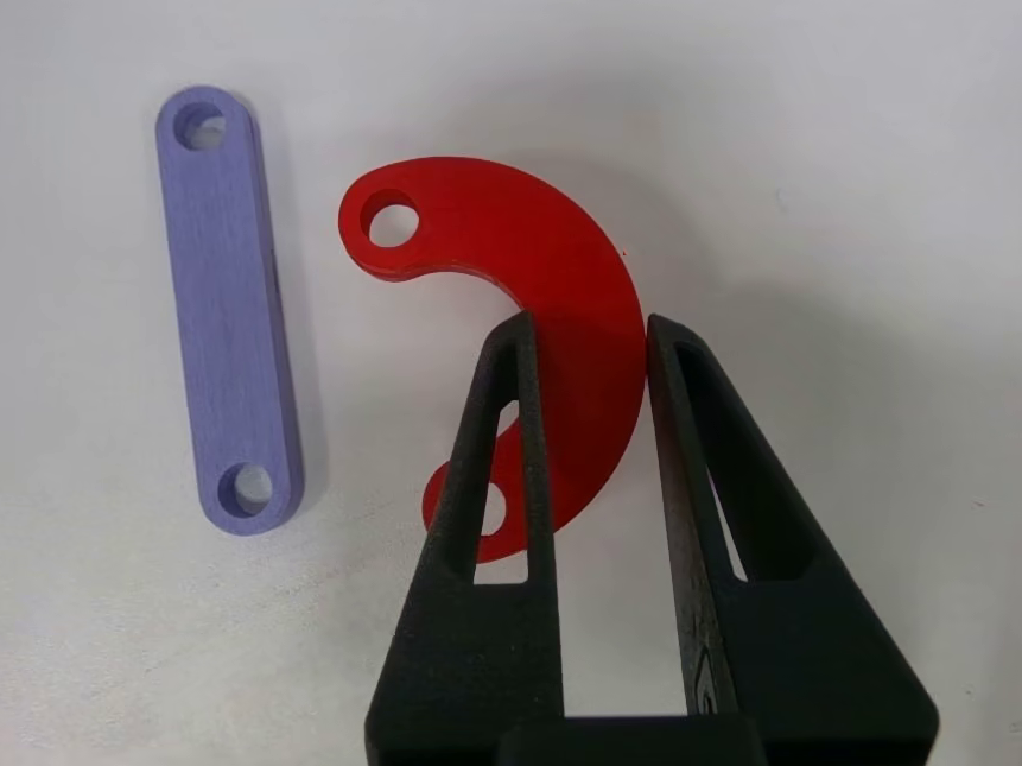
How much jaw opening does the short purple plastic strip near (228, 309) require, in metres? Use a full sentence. Measured across, the short purple plastic strip near (228, 309) comes to 0.020 m.
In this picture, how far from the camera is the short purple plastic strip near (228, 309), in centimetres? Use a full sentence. The distance between the lens and the short purple plastic strip near (228, 309) is 14.4 cm.
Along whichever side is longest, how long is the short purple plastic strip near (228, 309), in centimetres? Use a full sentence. In the real world, the longest dimension of the short purple plastic strip near (228, 309) is about 8.7 cm.
